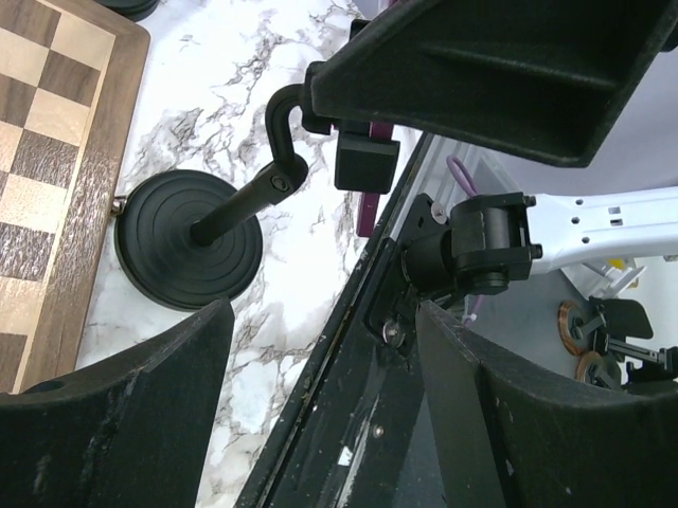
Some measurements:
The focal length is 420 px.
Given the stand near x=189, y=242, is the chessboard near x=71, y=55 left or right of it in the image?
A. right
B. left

B. left

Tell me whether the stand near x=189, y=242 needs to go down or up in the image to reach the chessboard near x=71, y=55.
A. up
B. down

A. up

